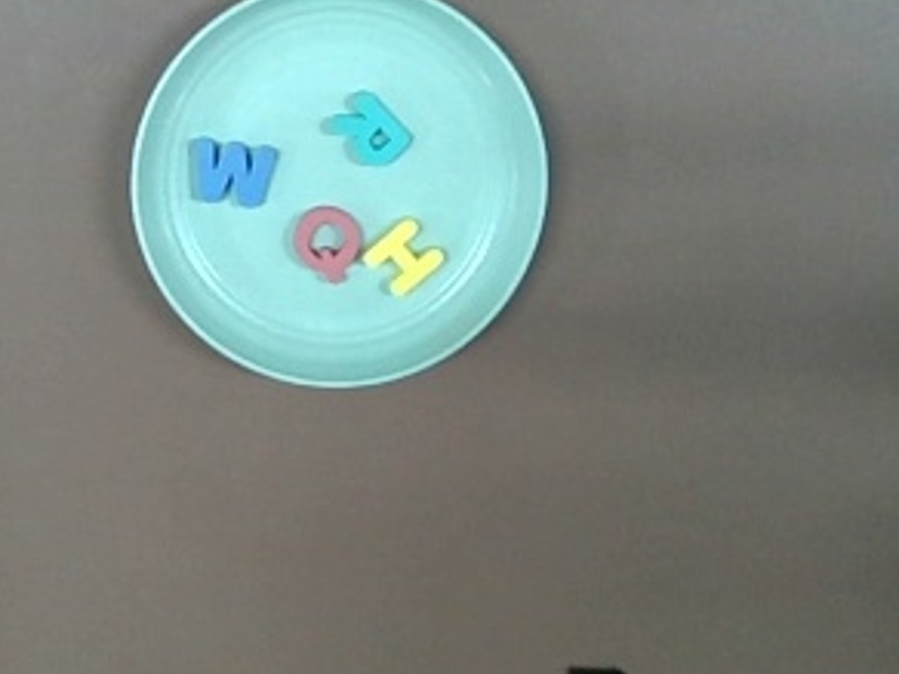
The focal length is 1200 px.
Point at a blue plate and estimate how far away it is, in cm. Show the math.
Position in the image: (337, 170)
Edge pixels: (133, 183), (546, 183)
Size in the image = 546 - 133 = 413 px
Actual size ~ 19.8 cm
Depth = focal length * actual size / size in the image = 1200 * 19.8 / 413 = 57.5 cm
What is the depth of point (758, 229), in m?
0.61
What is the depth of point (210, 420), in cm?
62.2
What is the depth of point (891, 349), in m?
0.62
